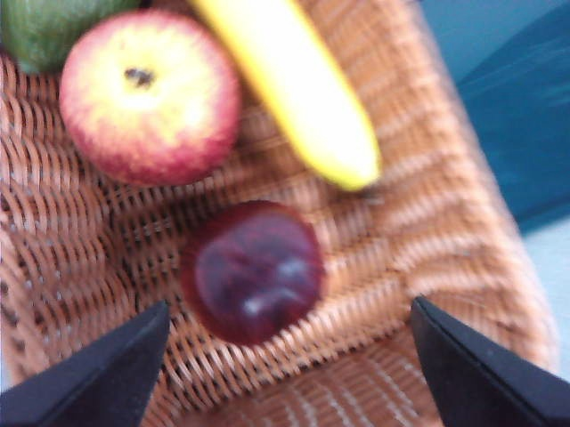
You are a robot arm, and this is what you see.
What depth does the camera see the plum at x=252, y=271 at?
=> About 14.9 cm
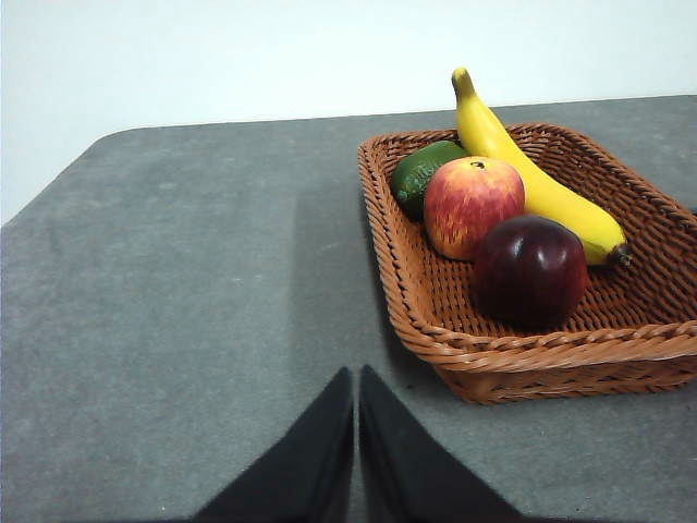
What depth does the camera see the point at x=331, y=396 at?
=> About 10.4 cm
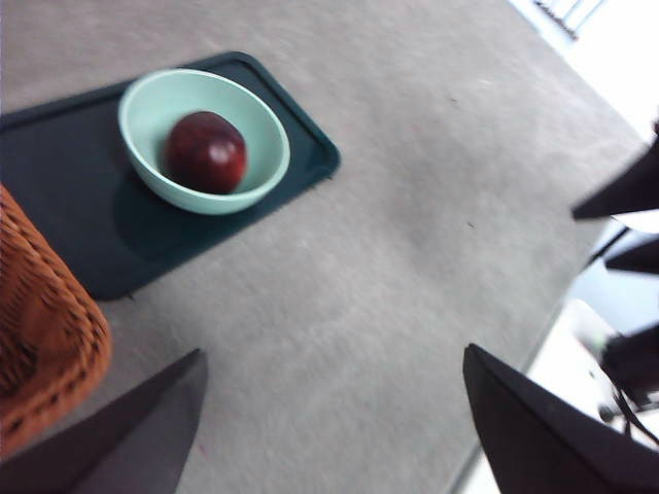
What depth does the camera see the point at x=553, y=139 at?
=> About 67.4 cm
